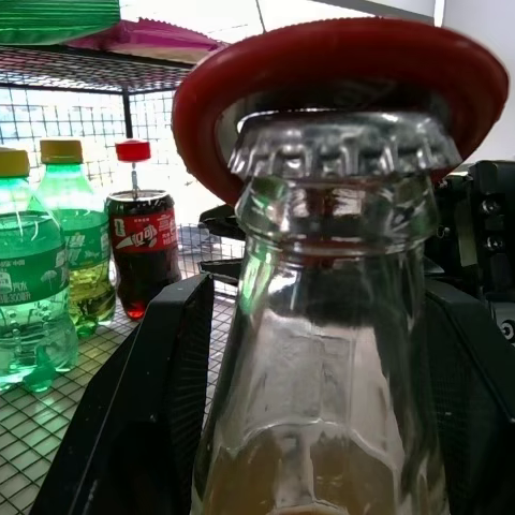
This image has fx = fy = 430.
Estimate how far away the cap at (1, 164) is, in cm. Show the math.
True size ≈ 1.9 cm
Edges: (1, 147), (1, 177)
Size in the image = 177 − 147 = 30 px
Distance from the camera = focal length × true size / size in the image = 430 × 1.9 / 30 = 27.2 cm
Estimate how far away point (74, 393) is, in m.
0.294
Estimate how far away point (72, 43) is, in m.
0.210
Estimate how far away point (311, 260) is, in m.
0.071
